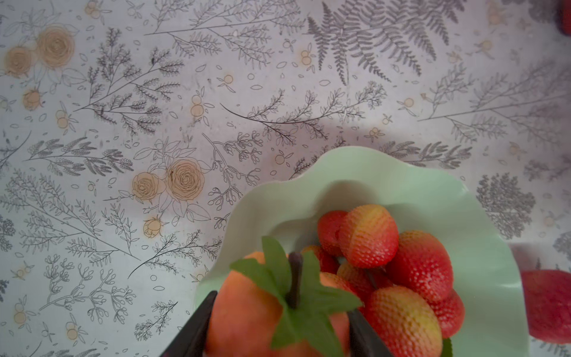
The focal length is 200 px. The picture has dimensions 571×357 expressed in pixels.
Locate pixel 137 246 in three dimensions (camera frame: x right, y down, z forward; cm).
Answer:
(-14.4, 5.9, 20.2)

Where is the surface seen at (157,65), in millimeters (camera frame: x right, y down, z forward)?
(-122, -110, 199)

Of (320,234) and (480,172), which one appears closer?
(320,234)

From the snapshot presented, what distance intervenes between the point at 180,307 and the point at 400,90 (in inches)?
11.63

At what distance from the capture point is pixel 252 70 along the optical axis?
19.7 cm

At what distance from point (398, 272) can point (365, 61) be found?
17.7 cm

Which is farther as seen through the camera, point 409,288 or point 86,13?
point 86,13

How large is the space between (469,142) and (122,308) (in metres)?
0.377

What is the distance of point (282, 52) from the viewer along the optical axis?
0.195 m

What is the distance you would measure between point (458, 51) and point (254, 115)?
20.4cm

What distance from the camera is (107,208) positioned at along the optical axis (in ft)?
0.662

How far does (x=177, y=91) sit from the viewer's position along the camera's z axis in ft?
0.652

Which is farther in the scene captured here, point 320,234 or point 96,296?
point 96,296

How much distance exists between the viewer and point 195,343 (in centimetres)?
6.5

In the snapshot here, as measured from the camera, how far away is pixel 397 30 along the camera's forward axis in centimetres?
19.2

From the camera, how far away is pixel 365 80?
194 mm

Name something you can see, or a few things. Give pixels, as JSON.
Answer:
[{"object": "red strawberry", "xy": [325, 261]}]

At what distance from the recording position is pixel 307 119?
7.71 inches
